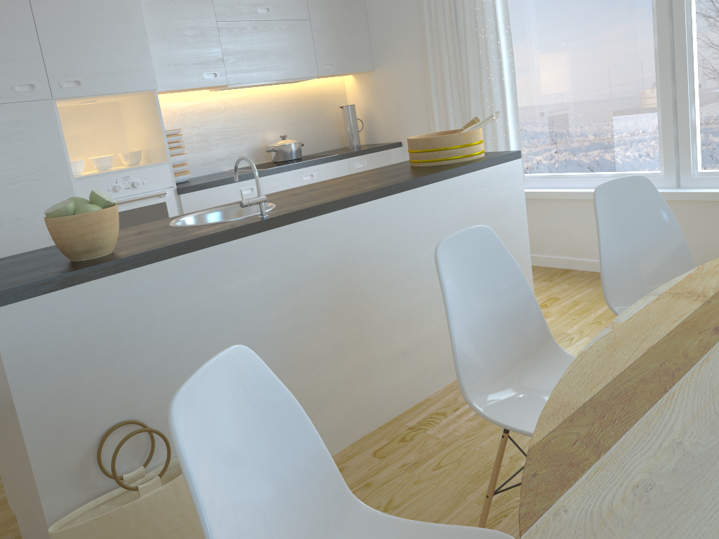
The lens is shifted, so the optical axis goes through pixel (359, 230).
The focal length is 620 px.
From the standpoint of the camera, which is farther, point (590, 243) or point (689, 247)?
point (590, 243)

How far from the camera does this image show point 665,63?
11.6 feet

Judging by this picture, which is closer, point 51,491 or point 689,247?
point 51,491

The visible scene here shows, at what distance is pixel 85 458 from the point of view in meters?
1.74

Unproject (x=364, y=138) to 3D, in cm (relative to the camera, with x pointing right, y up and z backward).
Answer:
(5, 80, -541)

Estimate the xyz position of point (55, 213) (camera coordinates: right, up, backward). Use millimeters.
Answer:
(-869, 50, -1777)

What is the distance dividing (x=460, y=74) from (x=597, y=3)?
3.30 ft

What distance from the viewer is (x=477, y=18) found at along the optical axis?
4.19 m

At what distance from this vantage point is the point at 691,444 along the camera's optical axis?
0.91m

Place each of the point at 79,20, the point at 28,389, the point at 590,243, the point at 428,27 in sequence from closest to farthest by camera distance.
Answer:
1. the point at 28,389
2. the point at 79,20
3. the point at 590,243
4. the point at 428,27

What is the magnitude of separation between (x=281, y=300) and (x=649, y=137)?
267 cm

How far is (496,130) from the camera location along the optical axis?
4266mm

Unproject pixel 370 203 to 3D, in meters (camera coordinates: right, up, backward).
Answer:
(0.04, 0.11, -2.43)

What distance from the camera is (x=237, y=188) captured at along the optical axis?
4089mm

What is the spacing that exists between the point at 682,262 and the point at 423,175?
1.06 meters

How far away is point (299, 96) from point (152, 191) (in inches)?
71.0

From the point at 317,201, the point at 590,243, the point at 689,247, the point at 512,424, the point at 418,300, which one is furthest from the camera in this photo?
the point at 590,243

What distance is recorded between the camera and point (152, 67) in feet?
12.0

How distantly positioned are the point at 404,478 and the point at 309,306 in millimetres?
683

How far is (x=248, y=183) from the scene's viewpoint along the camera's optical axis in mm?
4142

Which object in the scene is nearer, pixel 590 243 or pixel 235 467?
pixel 235 467

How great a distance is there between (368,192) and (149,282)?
93 centimetres

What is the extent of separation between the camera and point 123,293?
5.88 feet
